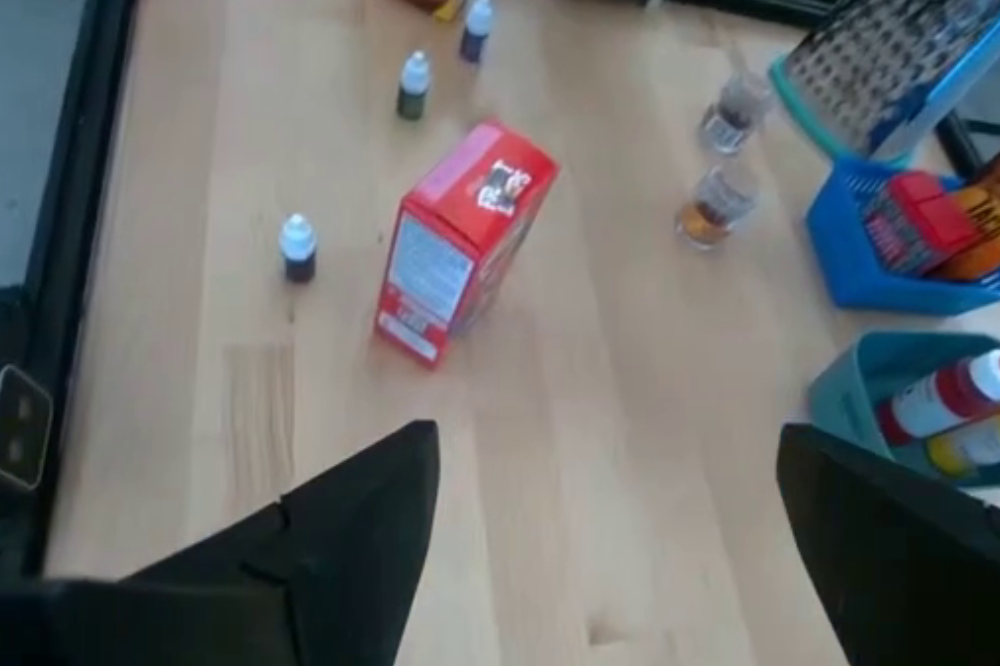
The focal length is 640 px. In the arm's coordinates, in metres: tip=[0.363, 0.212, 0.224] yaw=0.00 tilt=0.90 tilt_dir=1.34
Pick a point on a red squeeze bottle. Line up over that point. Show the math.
Red squeeze bottle: at (957, 394)
Going straight down, the gripper lands at: (439, 608)
Error right in the picture ≈ 0.297 m
Error up in the picture ≈ 0.127 m
Picture right, in the arm's axes = (cos(yaw), sin(yaw)) = (cos(0.00), sin(0.00)) = (1.000, 0.000)
Picture up, in the arm's axes = (-sin(yaw), cos(yaw)) = (0.000, 1.000)
Move = error right × picture right + error up × picture up = 0.297 × (1.000, 0.000) + 0.127 × (0.000, 1.000) = (0.297, 0.127) m
Target = tip + move = (0.363, 0.212) + (0.297, 0.127) = (0.660, 0.339) m
Length of the move = √(0.297² + 0.127²) = 0.323 m
Lined up already (within 0.02 m)? 0.323 ≥ 0.02, so no
